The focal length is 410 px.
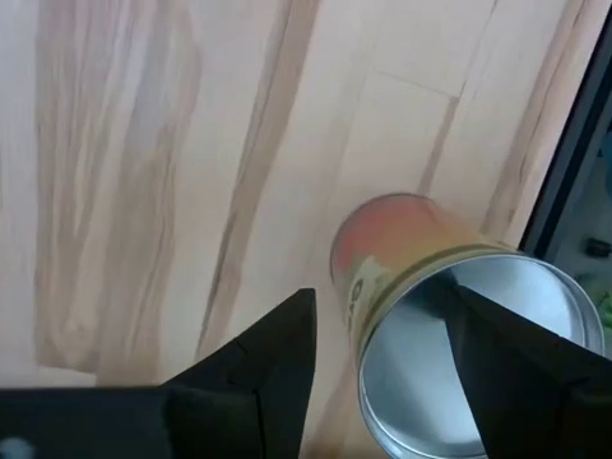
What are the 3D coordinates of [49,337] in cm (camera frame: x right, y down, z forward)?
(-12.4, 5.2, 21.0)

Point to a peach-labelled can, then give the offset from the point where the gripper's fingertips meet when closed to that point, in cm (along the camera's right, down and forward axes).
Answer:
(397, 255), offset (0.6, -1.3, 0.8)

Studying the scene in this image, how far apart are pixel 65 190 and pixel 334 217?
121 millimetres

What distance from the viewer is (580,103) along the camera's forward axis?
0.621 ft

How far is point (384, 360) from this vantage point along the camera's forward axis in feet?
0.365

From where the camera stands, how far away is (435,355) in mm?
114

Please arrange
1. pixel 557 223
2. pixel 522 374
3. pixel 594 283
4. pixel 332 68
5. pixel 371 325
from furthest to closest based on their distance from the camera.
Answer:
pixel 594 283 > pixel 557 223 > pixel 332 68 > pixel 371 325 > pixel 522 374

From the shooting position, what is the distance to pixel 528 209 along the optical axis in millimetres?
203

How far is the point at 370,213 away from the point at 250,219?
5.8 cm

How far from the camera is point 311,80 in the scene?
183mm

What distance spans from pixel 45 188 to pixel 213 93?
3.37 inches

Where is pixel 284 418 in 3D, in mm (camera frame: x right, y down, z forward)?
(-3, 33, 71)

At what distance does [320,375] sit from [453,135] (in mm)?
142

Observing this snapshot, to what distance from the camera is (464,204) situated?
0.658 ft

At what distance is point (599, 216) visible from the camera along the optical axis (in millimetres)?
978

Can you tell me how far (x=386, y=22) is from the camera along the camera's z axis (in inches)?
7.01

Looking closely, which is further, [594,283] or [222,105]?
[594,283]

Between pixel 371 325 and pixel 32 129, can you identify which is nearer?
pixel 371 325
